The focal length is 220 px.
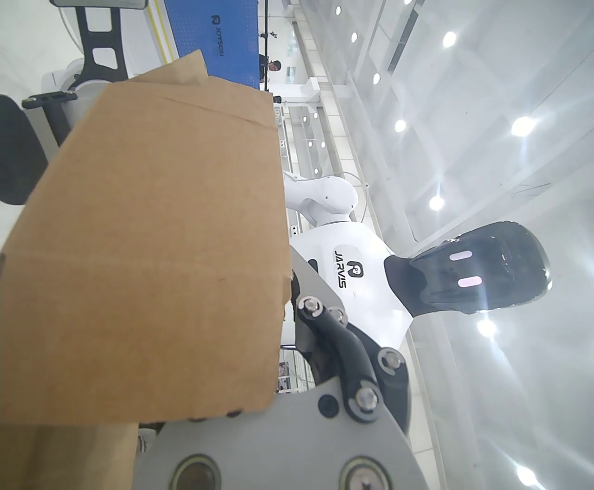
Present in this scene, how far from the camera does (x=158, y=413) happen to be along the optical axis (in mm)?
49

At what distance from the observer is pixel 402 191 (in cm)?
490.4

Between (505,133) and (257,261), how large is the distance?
16.367ft

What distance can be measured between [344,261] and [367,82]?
693.0 cm

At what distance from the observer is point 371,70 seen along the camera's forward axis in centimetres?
532.8

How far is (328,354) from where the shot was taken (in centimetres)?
7.7

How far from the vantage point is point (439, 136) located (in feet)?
13.479

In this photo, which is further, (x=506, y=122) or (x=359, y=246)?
(x=506, y=122)

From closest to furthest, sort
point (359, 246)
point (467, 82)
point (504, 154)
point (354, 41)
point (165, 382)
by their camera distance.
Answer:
point (165, 382) < point (359, 246) < point (504, 154) < point (467, 82) < point (354, 41)

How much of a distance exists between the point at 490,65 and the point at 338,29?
14.992 feet

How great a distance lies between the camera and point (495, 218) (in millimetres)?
3535

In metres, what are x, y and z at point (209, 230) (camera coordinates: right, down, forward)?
(-0.023, -0.006, 0.070)

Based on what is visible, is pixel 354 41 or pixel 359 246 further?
pixel 354 41

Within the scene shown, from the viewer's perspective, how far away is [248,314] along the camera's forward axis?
6.3 centimetres

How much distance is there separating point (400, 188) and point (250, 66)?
12.857ft

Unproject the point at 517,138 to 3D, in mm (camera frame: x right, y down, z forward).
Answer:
(3512, -1674, 3041)

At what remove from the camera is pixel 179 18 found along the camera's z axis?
208.2 centimetres

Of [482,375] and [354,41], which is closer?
[482,375]

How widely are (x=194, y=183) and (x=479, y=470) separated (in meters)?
6.217

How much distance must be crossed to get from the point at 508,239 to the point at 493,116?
464.4cm

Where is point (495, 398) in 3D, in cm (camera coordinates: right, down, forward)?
(344.9, 242.6, 329.7)

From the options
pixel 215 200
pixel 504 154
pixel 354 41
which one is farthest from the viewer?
pixel 354 41

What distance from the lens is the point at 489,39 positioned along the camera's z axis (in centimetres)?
311.2
